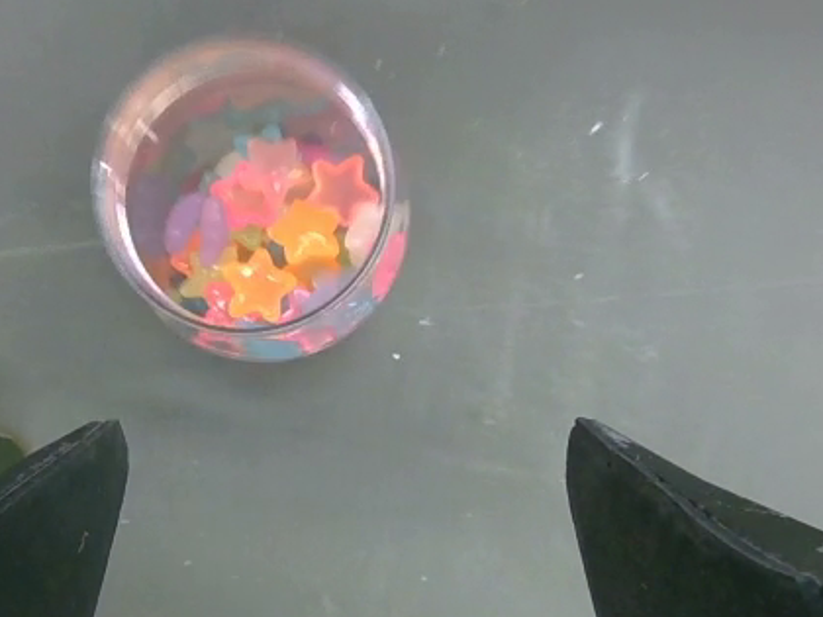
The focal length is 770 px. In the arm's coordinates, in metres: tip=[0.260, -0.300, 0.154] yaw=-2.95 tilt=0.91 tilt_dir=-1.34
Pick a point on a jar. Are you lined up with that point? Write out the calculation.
Jar: at (253, 214)
Spot straight below the gripper: (361, 409)
Error right in the image ≈ -0.032 m
Error up in the image ≈ 0.061 m
Image right, in the arm's axes = (cos(yaw), sin(yaw)) = (cos(-2.95), sin(-2.95)) = (-0.982, -0.190)
Image up, in the arm's axes = (-sin(yaw), cos(yaw)) = (0.190, -0.982)
Move = error right × image right + error up × image up = -0.032 × (-0.982, -0.190) + 0.061 × (0.190, -0.982) = (0.043, -0.054) m
Goal = tip + move = (0.260, -0.300) + (0.043, -0.054) = (0.303, -0.354) m
Distance to move = √(0.043² + (-0.054)²) = 0.069 m
Lined up (within 0.02 m)? 0.069 ≥ 0.02, so no
